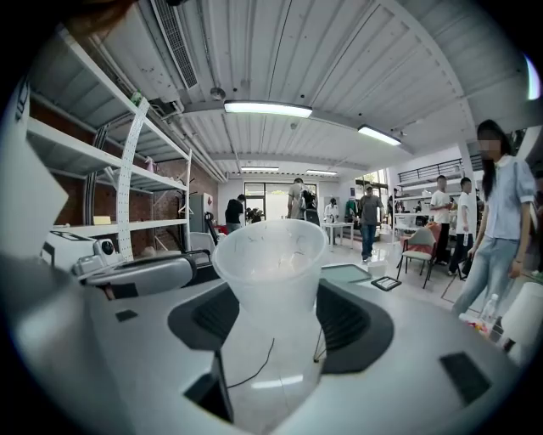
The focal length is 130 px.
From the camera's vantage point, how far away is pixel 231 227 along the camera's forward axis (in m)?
3.379

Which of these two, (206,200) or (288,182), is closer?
(206,200)

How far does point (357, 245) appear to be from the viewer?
385.2 cm

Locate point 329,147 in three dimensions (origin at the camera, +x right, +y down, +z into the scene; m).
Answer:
(1.534, -1.965, 3.246)

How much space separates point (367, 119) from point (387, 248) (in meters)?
3.498

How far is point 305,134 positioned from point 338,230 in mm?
3959

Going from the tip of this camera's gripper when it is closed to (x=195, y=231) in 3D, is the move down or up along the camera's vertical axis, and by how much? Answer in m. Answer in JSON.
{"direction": "down", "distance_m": 0.253}

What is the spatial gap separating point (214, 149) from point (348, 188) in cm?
606.0

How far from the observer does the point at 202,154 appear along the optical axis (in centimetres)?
272.8

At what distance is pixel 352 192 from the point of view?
588.3 centimetres

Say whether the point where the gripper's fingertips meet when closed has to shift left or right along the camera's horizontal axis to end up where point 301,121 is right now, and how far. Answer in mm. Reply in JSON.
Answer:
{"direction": "right", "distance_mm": 535}

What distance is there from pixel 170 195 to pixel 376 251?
5072 millimetres

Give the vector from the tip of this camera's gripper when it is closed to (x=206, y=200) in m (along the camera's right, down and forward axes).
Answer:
(-1.421, -0.382, 2.323)

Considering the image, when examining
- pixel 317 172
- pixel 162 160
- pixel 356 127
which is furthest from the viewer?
pixel 317 172

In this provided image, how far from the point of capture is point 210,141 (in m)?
2.792

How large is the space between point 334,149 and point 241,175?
3.711m

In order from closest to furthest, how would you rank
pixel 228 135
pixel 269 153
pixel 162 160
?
pixel 162 160 → pixel 228 135 → pixel 269 153

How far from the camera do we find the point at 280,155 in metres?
3.784

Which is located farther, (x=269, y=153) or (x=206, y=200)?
(x=269, y=153)

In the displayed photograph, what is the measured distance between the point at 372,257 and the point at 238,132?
4346 millimetres

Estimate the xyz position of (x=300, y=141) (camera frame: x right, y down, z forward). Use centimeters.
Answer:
(64.5, -194.2, 302.0)

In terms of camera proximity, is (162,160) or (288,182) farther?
(288,182)

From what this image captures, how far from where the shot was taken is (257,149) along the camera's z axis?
11.153 ft

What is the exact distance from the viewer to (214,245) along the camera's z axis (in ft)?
5.373

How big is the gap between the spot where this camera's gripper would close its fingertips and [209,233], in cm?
266.2

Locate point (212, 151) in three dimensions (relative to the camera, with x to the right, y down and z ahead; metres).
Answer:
(-1.880, -1.909, 3.326)

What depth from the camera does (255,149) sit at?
339.6 centimetres
